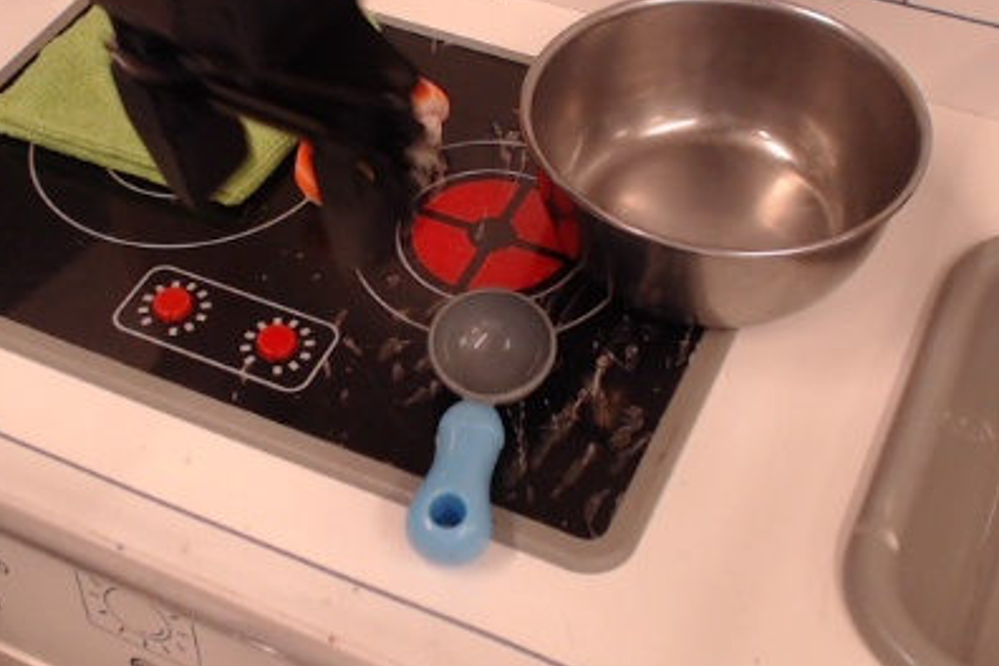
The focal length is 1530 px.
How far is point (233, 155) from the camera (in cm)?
42.9
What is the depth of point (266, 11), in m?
0.352
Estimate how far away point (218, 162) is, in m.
0.425
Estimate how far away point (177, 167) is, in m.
0.411
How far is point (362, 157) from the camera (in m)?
0.358
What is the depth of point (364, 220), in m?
0.372
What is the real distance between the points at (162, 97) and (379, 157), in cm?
6.5
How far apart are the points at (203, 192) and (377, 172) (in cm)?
7.7
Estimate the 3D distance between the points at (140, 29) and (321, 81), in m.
0.067
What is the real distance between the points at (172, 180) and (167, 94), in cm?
2.9
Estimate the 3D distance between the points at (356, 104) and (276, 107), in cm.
2.5
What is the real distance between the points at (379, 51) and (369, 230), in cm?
4.6
